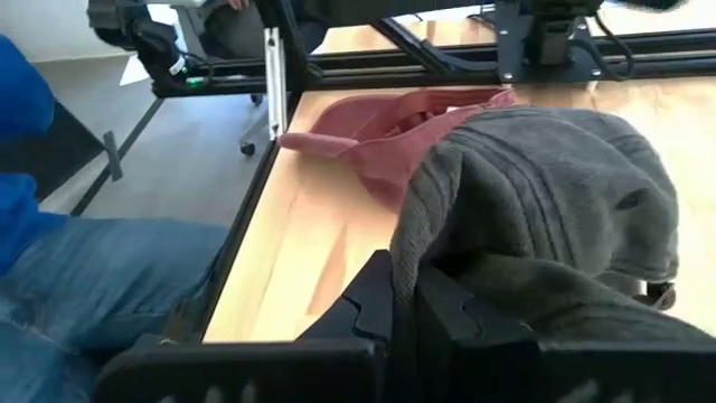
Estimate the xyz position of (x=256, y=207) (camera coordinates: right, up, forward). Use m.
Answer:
(-0.134, -0.008, 0.457)

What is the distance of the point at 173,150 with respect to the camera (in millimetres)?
2001

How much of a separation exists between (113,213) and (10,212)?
1.415 metres

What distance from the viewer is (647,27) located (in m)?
0.508

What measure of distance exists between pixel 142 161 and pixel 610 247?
229.4 centimetres

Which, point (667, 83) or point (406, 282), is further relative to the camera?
point (667, 83)

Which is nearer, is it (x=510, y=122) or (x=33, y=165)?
(x=510, y=122)

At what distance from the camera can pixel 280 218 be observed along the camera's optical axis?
43.9 centimetres

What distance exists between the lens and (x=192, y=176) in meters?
1.839

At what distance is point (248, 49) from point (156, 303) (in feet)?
3.418

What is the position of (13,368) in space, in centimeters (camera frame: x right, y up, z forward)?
(-45.5, -21.7, 47.1)

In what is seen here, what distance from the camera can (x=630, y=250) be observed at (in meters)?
0.133

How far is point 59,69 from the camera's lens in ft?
9.484

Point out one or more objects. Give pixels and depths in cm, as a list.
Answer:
- crown [559,179]: 11.3 cm

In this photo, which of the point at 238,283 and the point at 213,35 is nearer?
the point at 238,283

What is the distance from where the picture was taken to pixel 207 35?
1322 millimetres

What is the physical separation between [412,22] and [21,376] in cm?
77.3

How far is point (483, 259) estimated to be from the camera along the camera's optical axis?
11.6 cm
